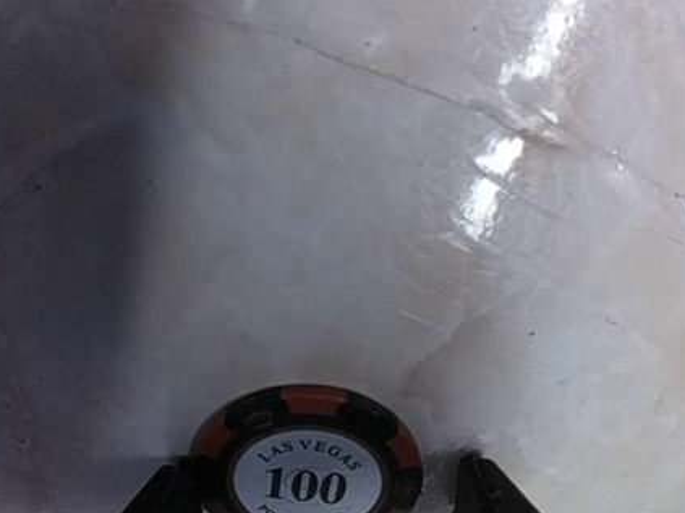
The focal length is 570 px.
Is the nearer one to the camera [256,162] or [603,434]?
[256,162]

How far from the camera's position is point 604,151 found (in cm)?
7.9

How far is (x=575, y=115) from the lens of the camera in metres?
0.08

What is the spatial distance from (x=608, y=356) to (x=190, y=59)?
3.25 inches

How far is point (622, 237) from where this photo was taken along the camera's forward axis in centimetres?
8.4

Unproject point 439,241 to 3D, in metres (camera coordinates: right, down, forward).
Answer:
(0.014, -0.002, 0.083)

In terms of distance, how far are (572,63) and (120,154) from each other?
6.6 cm

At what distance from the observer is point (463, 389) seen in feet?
0.30

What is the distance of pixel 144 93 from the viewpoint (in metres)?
0.07

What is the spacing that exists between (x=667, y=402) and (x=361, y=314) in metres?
0.06

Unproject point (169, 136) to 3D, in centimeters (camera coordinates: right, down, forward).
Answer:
(-2.4, -1.6, 7.6)

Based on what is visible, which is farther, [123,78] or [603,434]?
[603,434]

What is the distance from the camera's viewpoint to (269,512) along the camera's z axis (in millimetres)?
97

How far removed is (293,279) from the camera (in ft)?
0.28

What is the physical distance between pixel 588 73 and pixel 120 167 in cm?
6.9

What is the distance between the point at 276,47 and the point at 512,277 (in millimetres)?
49

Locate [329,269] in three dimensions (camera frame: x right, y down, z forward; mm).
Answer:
(-2, 2, 84)

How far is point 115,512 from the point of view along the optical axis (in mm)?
101

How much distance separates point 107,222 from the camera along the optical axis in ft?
0.26

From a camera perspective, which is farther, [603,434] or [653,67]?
[603,434]

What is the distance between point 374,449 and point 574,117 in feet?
0.20
